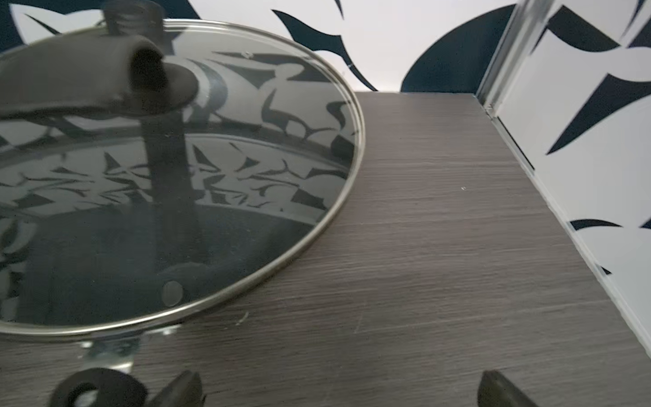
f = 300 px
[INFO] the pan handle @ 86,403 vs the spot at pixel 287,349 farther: The spot at pixel 287,349
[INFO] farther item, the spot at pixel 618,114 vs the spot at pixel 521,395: The spot at pixel 618,114
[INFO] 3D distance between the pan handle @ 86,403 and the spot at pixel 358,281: 0.181 metres
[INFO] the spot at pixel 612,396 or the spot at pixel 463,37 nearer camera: The spot at pixel 612,396
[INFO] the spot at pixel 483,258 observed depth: 0.276 metres
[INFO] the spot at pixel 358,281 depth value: 0.256 metres
